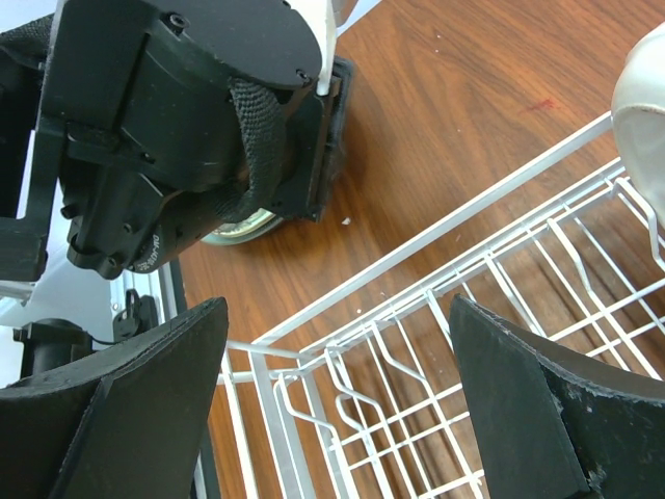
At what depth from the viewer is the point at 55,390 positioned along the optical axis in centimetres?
6.5

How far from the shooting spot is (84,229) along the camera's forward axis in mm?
155

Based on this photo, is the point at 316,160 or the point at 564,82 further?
the point at 564,82

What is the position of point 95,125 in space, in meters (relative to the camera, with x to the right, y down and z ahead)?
(-0.073, -0.039, 0.121)

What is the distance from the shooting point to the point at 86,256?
0.161m

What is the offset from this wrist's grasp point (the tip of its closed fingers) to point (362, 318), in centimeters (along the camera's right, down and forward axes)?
(1.6, 2.6, 13.8)

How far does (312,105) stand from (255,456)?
0.308 metres

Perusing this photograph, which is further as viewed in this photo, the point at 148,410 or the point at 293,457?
the point at 293,457

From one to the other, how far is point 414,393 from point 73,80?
11.07 inches

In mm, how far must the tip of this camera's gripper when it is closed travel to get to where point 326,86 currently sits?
113

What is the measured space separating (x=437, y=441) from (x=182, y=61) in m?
0.281

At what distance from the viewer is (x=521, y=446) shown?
0.091 metres

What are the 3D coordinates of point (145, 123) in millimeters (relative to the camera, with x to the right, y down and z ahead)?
(-58, -39, 120)

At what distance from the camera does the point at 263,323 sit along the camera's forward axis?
404mm

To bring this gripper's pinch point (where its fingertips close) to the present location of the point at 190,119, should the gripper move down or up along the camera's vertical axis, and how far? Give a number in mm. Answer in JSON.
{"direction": "up", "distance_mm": 57}

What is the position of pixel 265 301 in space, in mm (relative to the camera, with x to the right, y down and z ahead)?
(-76, 46, 411)

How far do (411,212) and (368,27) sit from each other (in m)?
0.238

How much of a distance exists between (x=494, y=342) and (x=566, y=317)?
20.1 cm

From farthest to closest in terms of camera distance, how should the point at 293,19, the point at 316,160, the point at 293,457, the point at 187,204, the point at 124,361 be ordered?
the point at 293,457 > the point at 316,160 > the point at 187,204 > the point at 293,19 > the point at 124,361

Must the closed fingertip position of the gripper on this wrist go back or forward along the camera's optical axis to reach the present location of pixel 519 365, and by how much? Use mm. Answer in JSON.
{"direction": "back", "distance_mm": 58}

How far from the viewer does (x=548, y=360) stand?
0.085 m

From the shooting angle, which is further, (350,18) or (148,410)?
(350,18)

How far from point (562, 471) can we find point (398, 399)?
0.250 m

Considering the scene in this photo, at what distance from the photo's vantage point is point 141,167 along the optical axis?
0.131m

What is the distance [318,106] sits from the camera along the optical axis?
0.677 ft

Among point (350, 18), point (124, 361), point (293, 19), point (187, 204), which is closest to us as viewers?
point (124, 361)

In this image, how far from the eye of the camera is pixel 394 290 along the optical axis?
0.343 meters
